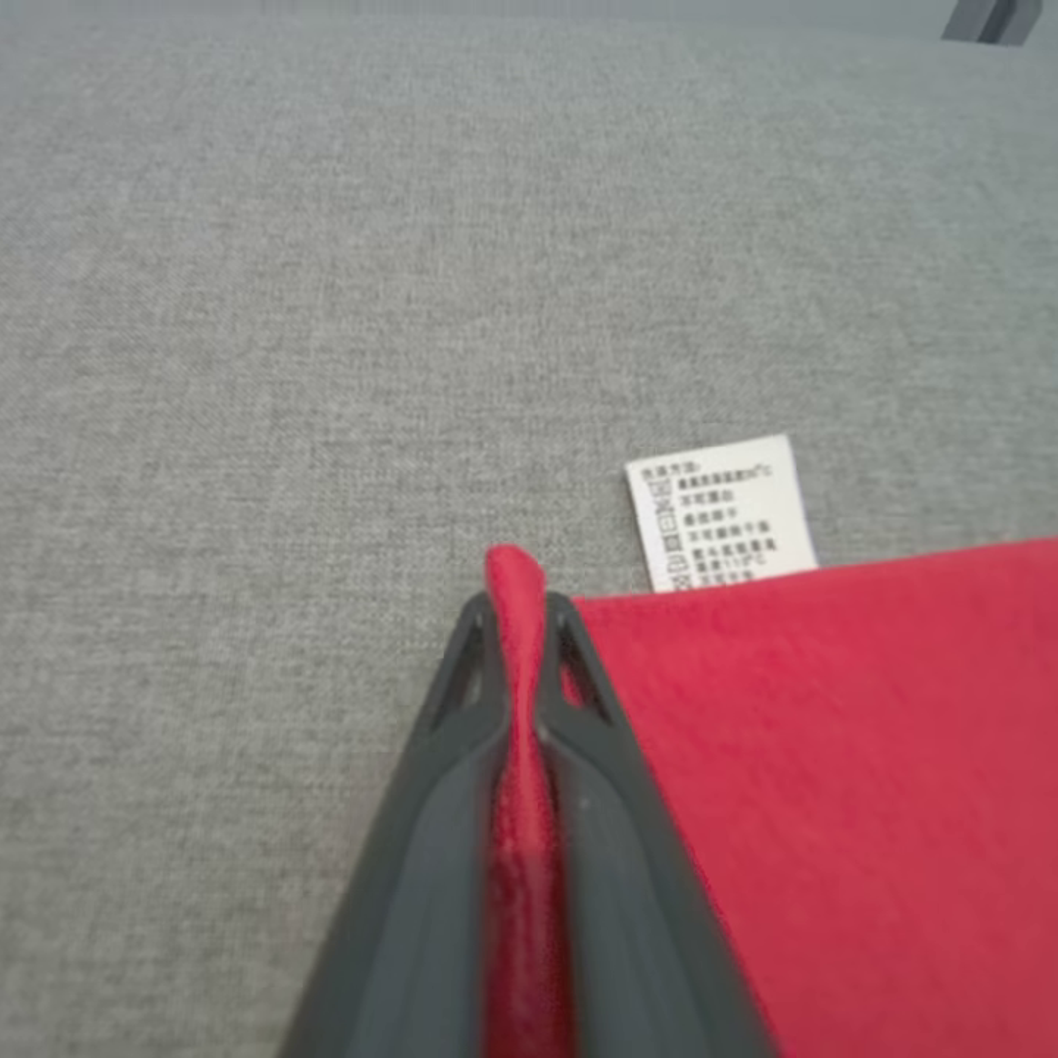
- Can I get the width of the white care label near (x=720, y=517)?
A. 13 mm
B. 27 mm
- B
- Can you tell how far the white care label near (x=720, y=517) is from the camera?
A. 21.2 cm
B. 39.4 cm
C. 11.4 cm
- C
